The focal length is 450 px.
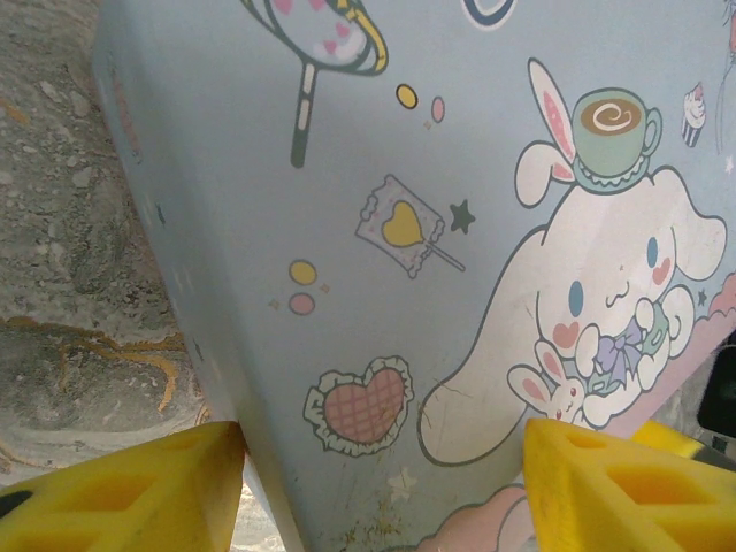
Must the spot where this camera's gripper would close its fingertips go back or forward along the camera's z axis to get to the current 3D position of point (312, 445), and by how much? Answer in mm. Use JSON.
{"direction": "back", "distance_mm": 26}

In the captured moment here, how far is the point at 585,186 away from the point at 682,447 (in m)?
0.08

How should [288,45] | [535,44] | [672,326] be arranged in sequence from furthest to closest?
[672,326] > [535,44] > [288,45]

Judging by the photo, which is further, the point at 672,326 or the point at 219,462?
the point at 672,326

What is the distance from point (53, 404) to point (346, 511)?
84mm

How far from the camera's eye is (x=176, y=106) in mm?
57

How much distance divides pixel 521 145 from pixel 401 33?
0.108 ft

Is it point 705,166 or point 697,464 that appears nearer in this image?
point 697,464

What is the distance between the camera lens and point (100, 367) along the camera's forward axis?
4.51 inches

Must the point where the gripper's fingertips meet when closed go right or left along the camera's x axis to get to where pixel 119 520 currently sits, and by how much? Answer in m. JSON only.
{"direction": "left", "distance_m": 0.034}

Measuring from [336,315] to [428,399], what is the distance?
0.079ft

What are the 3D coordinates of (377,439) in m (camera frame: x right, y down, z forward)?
(0.002, 0.026, 0.073)

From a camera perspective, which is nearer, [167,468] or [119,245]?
[167,468]

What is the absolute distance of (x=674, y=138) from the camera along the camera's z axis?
11.7cm

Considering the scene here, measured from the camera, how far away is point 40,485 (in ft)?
0.22

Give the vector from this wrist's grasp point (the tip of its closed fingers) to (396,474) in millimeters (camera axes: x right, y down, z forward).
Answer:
(3, -2, -18)

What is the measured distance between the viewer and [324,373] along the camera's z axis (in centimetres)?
6.7

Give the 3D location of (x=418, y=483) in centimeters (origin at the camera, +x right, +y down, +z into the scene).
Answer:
(0.9, 3.6, 7.7)

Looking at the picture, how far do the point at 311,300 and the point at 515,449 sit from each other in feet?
0.18

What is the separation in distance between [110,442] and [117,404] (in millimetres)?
10

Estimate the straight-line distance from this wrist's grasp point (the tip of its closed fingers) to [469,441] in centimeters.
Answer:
2.0

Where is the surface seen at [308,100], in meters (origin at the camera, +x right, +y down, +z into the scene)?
(-0.008, -0.025, 0.063)

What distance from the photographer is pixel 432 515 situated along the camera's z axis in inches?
3.12

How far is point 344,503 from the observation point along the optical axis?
0.231ft

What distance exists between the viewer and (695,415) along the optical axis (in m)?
0.33

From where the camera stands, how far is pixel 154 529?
6.0 cm

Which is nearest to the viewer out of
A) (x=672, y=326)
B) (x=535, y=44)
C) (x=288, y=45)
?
(x=288, y=45)
